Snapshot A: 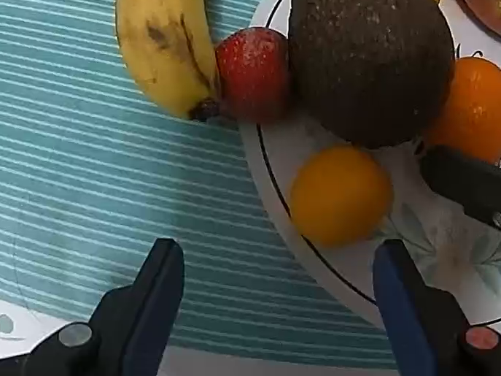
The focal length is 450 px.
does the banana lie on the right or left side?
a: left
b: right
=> a
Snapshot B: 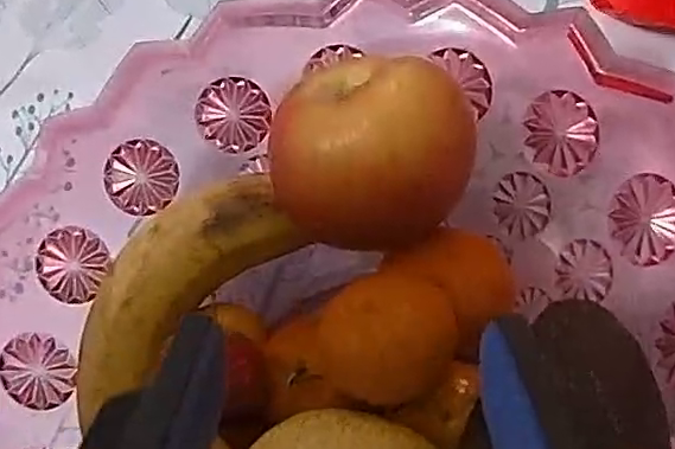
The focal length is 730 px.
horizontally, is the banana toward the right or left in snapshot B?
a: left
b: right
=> a
